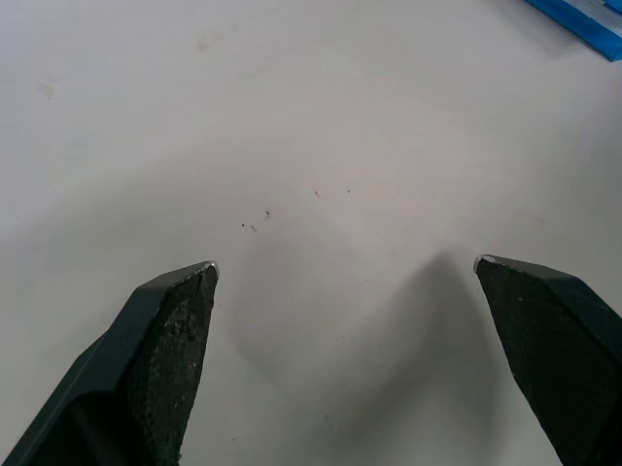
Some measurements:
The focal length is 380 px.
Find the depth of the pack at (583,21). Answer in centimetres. The camera is 16.4 cm from the pack at (583,21).
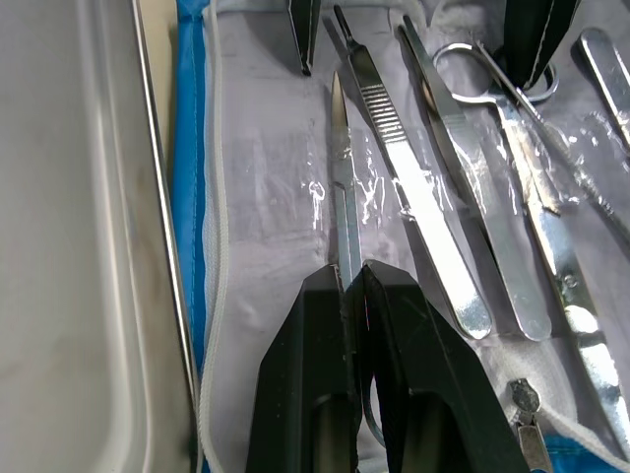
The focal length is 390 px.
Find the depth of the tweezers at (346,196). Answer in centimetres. The camera is 11.8 cm from the tweezers at (346,196).
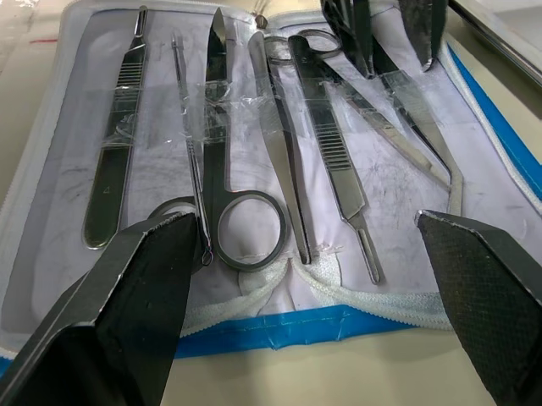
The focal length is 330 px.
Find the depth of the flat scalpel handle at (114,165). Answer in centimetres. The camera is 11.7 cm from the flat scalpel handle at (114,165).
